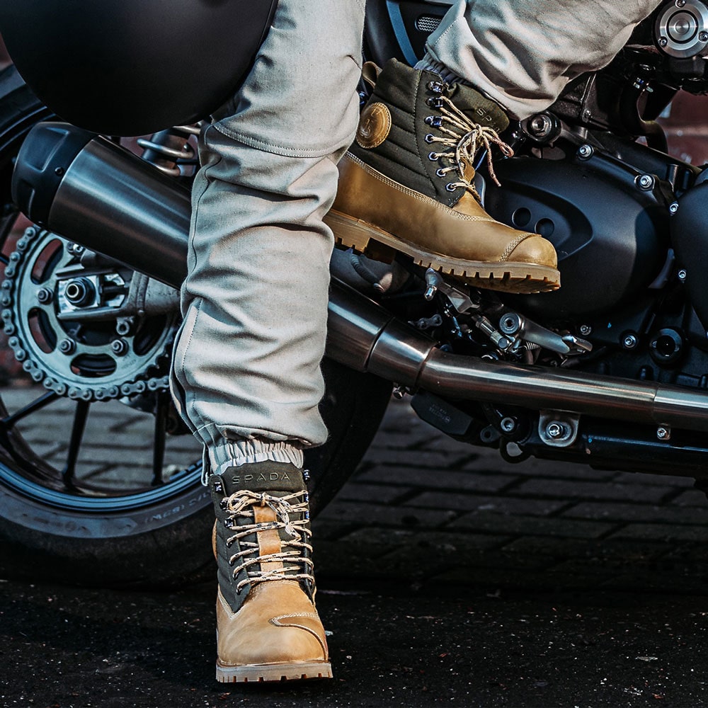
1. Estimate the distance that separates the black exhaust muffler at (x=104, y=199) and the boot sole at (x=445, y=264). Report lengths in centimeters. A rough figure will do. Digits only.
46
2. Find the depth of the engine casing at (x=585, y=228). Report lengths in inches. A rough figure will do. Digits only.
82
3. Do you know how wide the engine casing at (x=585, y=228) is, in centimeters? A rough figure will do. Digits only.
22
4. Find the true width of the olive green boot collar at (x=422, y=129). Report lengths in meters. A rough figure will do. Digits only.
0.13
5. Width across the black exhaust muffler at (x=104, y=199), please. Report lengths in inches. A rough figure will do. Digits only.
5
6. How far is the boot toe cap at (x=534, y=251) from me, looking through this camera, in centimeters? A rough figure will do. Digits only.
196
